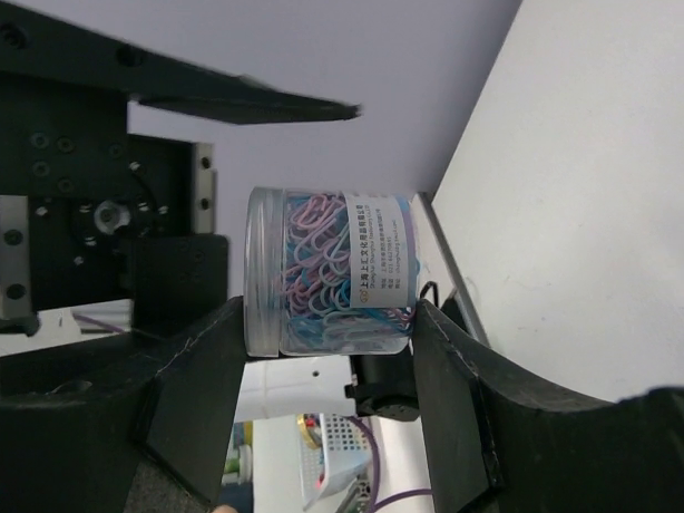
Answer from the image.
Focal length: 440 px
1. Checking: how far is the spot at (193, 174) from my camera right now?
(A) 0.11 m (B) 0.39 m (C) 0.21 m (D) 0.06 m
C
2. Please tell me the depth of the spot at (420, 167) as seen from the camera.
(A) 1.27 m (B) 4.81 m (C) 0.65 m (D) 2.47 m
C
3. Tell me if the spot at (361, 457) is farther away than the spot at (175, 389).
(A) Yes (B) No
A
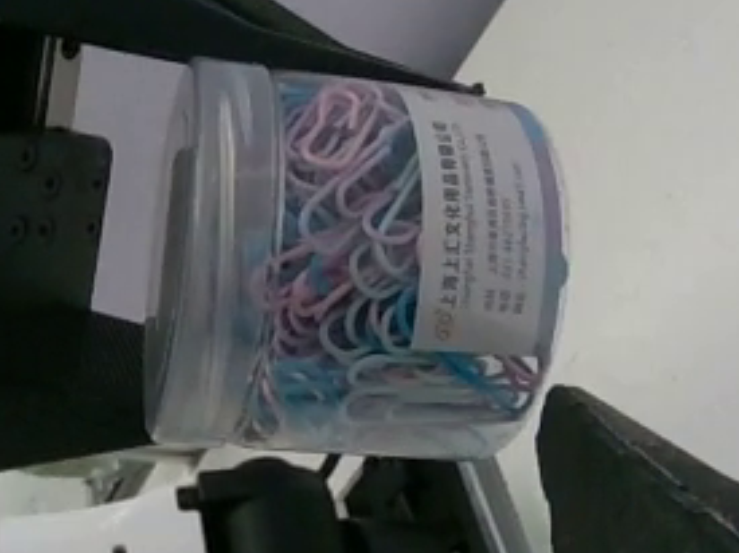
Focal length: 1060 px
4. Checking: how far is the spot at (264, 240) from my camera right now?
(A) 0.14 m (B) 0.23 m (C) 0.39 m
A
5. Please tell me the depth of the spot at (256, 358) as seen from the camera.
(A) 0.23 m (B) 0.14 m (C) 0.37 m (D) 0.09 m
B
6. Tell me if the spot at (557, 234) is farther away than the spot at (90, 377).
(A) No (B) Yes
A
